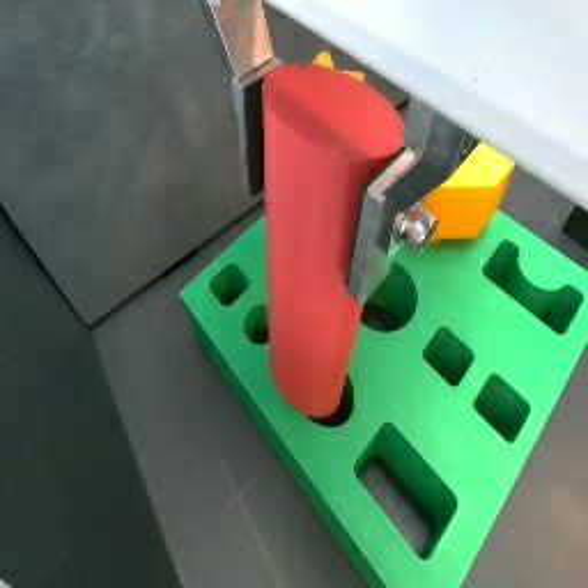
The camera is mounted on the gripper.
The distance from the camera to the point at 341,382 is 21.2 cm.
The distance from the camera to the point at 550,400 is 22.5 cm.
The distance from the camera to the point at 547,442 is 26.2 cm.
The distance from the camera to the point at 76,265 is 32.3 cm.
The distance from the camera to the point at 115,145 is 32.8 cm.
